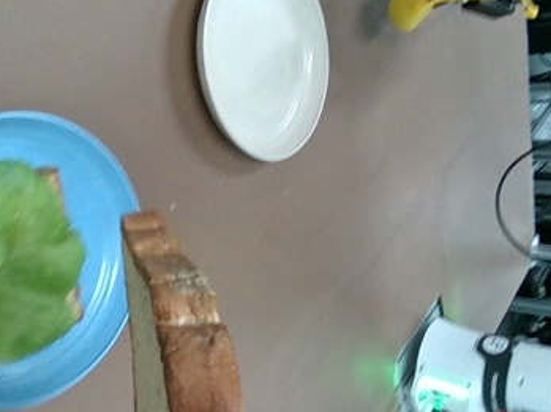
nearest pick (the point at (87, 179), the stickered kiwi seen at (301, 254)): stickered kiwi not visible
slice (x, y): (182, 360)
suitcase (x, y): suitcase not found
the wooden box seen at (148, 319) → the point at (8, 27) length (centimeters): can't see any wooden box
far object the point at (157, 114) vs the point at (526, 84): point at (526, 84)
